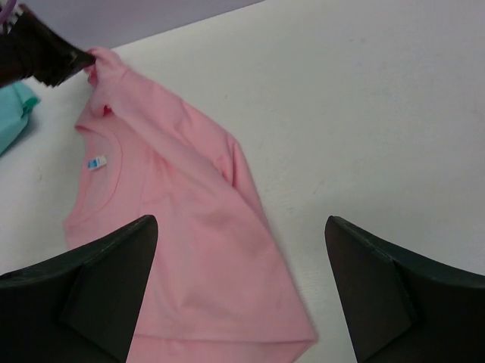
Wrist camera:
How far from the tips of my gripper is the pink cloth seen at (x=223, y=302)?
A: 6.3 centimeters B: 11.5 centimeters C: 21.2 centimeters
C: 21.2 centimeters
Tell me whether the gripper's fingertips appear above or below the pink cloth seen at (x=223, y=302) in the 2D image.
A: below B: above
B: above
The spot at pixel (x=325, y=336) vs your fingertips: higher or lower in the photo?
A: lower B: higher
A: lower
